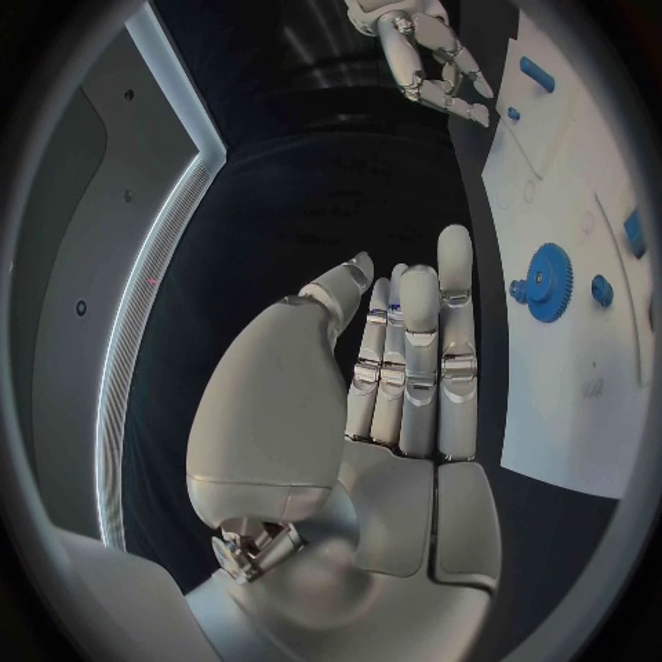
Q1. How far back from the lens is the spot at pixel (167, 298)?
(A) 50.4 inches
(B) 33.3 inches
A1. (B) 33.3 inches

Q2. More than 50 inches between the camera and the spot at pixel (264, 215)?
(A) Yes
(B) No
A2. (B) No

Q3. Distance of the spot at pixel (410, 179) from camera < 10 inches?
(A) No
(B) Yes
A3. (A) No

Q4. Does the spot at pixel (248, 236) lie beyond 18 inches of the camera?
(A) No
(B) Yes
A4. (B) Yes

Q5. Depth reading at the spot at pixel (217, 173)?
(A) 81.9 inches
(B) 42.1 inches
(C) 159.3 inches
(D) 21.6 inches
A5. (B) 42.1 inches

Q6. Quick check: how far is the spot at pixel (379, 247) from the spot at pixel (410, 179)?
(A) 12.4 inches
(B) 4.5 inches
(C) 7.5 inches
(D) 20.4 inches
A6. (A) 12.4 inches

